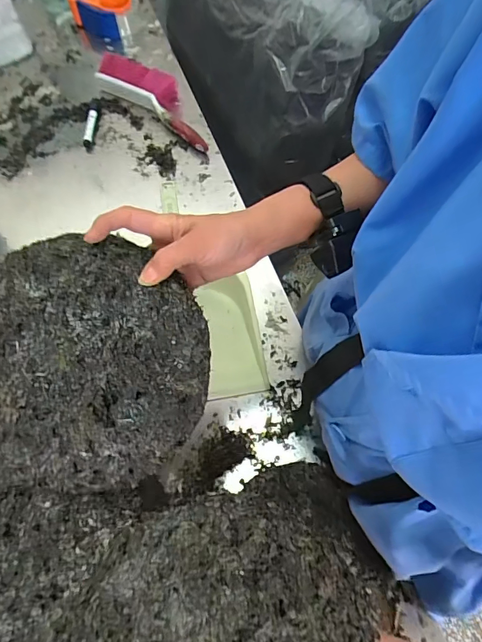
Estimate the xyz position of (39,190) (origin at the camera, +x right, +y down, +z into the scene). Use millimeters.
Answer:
(-394, -256, 825)

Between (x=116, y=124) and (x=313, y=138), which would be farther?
(x=313, y=138)

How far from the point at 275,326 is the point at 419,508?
1.304 feet

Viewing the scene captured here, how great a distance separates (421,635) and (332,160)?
3.168 feet

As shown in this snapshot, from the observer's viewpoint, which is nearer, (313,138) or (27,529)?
(27,529)

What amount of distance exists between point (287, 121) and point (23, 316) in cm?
79.0

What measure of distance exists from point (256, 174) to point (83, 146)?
15.39 inches

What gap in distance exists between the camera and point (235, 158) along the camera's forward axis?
102.2cm

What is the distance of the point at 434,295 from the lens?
0.234 m

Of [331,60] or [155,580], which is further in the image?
[331,60]

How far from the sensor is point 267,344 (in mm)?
675

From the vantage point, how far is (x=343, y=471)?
433mm

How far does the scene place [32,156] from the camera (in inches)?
33.81

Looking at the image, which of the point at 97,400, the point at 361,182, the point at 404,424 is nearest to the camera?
the point at 404,424

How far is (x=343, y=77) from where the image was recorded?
2.917ft

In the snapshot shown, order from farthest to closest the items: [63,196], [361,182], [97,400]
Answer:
[63,196], [361,182], [97,400]

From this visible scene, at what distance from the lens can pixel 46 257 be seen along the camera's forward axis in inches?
12.98

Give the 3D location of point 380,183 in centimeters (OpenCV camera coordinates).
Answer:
(12.5, -12.3, 37.6)

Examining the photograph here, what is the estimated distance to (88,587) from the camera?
300 mm

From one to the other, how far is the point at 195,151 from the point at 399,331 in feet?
2.279

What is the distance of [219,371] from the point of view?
2.123ft

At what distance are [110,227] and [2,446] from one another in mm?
190

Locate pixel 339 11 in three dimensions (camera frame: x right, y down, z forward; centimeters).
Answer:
(18.2, -57.3, 77.9)
